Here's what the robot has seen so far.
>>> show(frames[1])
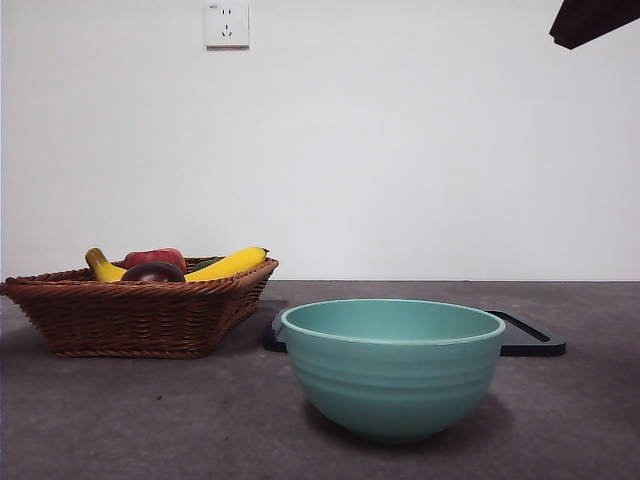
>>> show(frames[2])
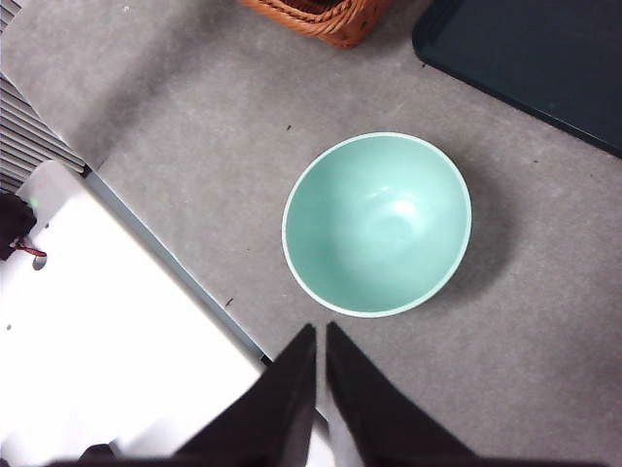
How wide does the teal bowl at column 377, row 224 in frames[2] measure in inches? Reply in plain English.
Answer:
For the teal bowl at column 377, row 224 in frames[2], the width is 4.8 inches.
